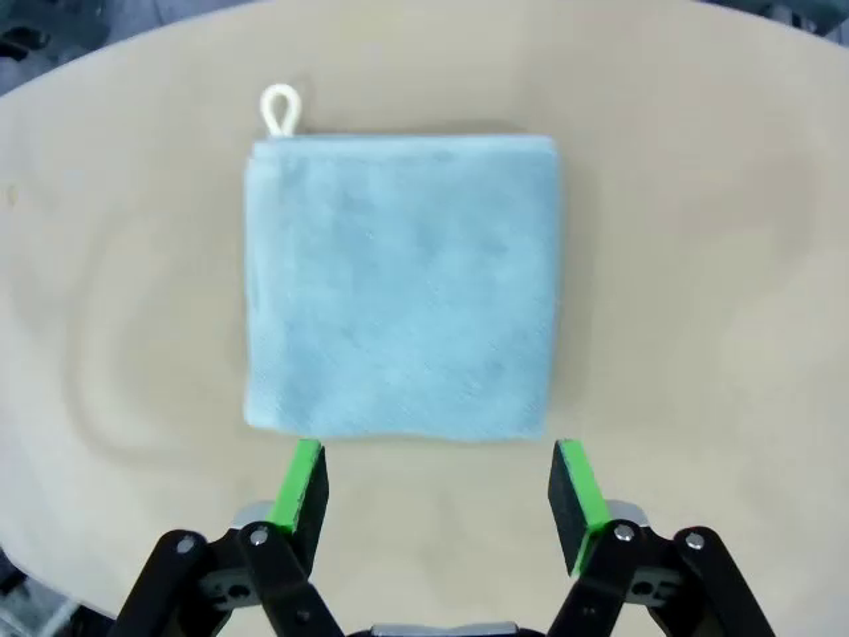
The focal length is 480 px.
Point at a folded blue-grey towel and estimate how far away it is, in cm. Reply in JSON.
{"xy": [398, 285], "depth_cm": 26.4}
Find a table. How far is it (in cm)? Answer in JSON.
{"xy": [717, 267], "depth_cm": 24.9}
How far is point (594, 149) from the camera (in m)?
0.243
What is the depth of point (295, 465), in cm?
12.4
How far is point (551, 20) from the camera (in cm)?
22.7
